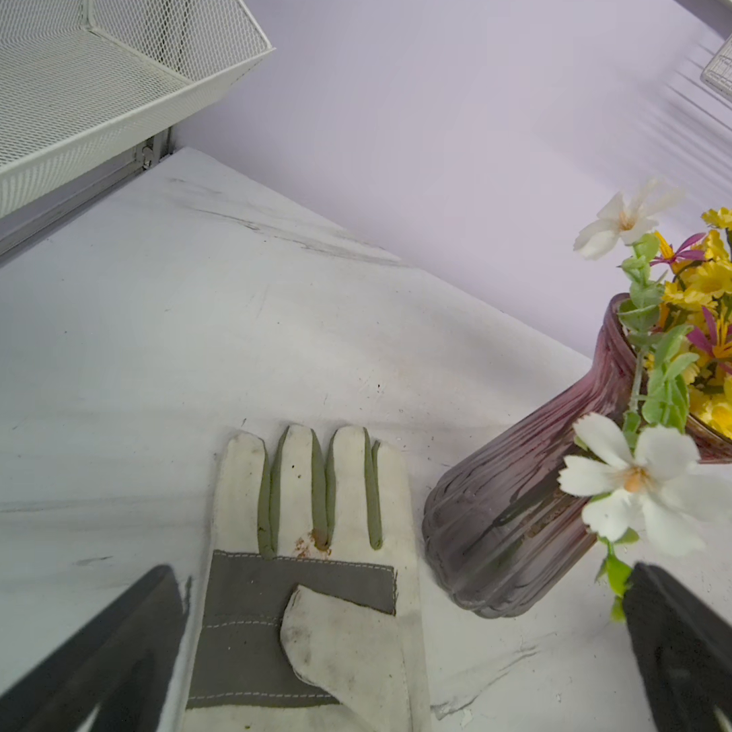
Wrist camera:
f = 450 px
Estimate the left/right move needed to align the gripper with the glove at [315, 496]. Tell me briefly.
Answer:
That's 69 millimeters to the left.
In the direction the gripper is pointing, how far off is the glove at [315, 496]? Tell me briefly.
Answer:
The glove at [315, 496] is 180 millimeters ahead.
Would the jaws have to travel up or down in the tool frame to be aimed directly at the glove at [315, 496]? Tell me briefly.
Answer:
You'd move down.
